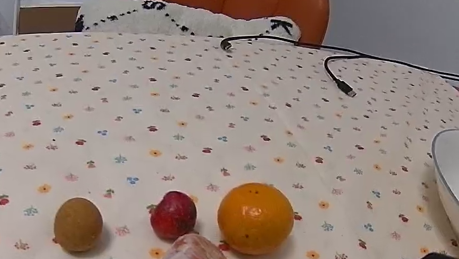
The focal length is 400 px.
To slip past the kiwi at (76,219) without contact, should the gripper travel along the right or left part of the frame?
right
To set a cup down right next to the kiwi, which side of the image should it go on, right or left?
left
